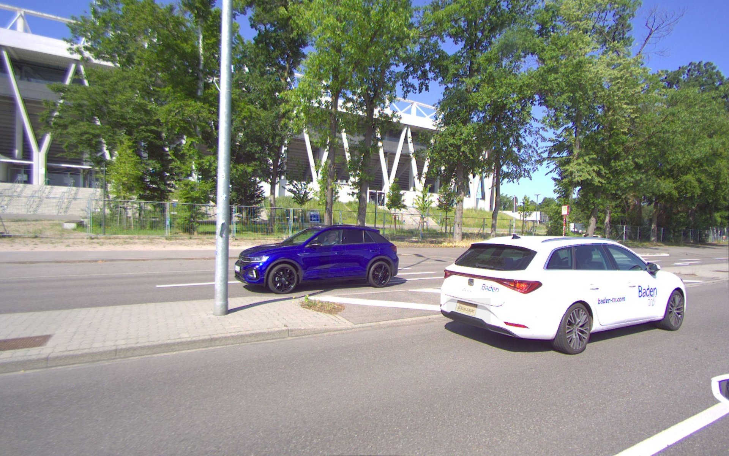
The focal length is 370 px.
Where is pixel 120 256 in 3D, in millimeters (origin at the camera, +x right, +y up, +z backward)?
(-8873, -879, -13459)

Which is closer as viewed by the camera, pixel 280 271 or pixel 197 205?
pixel 280 271

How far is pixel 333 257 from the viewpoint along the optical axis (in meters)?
9.02

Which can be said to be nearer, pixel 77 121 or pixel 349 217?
pixel 77 121

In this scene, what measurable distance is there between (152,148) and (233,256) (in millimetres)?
22697

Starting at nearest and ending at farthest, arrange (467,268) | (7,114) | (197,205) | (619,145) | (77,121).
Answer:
(467,268), (197,205), (77,121), (619,145), (7,114)

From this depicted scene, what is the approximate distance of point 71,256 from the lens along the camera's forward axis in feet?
42.3

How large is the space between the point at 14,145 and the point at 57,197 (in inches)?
774

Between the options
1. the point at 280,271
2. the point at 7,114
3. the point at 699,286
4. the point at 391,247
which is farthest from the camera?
the point at 7,114

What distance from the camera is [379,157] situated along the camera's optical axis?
254 feet

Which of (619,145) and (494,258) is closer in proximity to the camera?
(494,258)

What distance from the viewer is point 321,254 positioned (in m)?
8.82

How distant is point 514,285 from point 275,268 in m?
5.75

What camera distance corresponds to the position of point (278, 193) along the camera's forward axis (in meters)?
67.8

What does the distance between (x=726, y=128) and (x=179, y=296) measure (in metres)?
51.5

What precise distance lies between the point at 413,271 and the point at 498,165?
89.7ft

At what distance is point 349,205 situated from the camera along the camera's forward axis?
2693 inches

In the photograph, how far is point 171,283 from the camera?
9.35 meters

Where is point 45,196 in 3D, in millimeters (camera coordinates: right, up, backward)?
(-38179, 3946, -44378)

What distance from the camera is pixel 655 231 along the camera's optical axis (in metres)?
51.2

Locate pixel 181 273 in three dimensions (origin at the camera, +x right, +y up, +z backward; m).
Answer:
(-5.57, -1.22, -11.19)

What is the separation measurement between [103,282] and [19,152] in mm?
65487

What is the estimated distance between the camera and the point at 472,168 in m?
25.7
